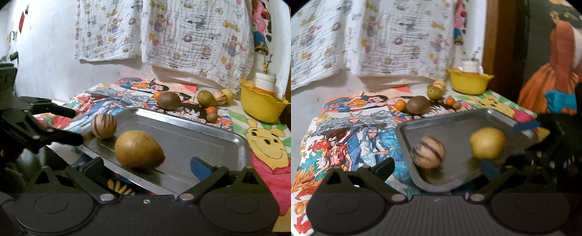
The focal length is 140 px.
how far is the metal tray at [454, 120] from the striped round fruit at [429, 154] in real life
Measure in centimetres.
approx. 19.3 centimeters

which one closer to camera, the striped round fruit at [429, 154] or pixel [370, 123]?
the striped round fruit at [429, 154]

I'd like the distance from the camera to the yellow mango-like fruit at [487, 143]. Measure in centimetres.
approx. 19.7 centimeters

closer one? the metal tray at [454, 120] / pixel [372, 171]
pixel [372, 171]

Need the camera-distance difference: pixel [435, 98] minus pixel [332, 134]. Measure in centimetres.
approx. 24.1 centimeters

